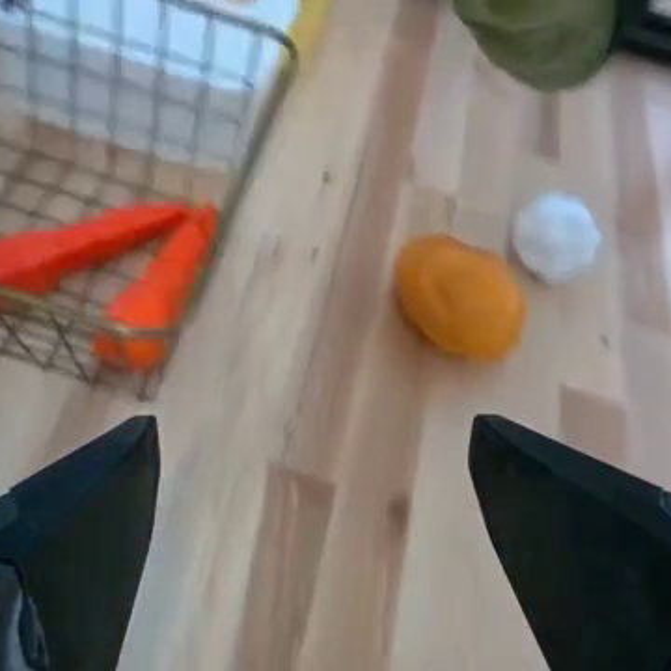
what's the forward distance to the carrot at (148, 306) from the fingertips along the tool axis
About 229 mm, forward only.

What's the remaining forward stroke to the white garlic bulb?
It's 334 mm.

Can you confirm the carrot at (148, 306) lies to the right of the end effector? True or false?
False.

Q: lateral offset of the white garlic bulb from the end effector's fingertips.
200 mm to the right, more or less.

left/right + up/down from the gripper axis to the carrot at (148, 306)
The gripper should go 73 mm to the left and 42 mm down.

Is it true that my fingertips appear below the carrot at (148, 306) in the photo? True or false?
True.

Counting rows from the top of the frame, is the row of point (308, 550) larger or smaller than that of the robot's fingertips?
The row number is larger for point (308, 550).

